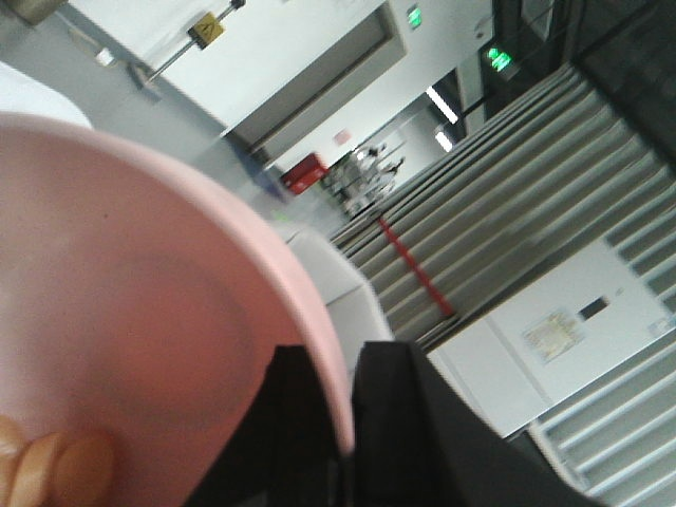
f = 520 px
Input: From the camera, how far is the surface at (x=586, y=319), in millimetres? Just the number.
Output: 2712
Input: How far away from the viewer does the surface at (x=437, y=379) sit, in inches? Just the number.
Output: 3.6
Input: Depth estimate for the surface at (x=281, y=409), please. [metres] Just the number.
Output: 0.087
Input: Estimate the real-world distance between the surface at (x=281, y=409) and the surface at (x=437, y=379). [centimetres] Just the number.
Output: 2.8
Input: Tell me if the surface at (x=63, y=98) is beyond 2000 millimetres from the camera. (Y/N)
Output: N.
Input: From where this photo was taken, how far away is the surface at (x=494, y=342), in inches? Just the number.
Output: 111.9
